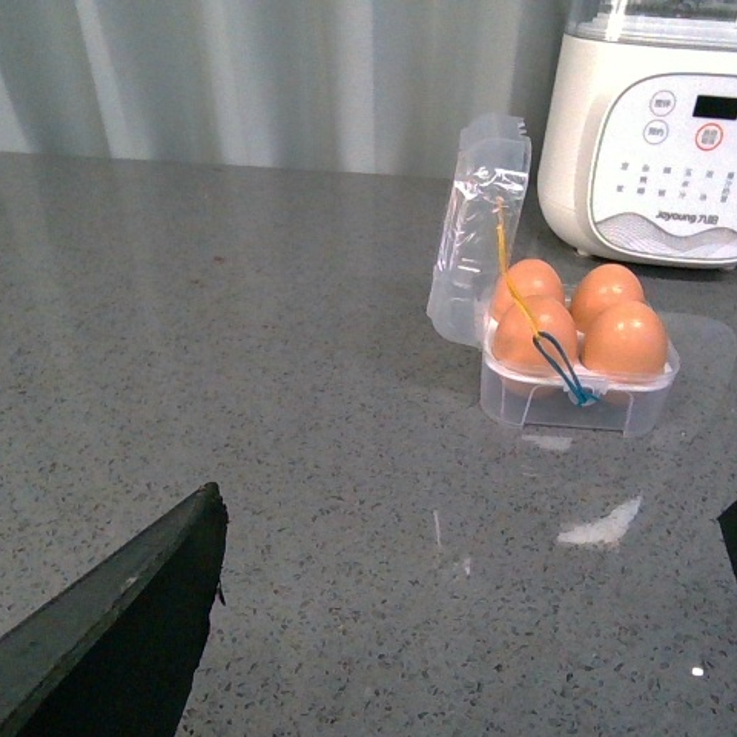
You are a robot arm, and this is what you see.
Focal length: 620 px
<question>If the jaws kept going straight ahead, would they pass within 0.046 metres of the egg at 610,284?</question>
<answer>no</answer>
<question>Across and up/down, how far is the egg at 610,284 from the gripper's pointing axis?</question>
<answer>right by 0.096 metres, down by 0.054 metres</answer>
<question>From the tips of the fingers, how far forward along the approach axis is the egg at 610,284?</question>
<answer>0.239 metres</answer>
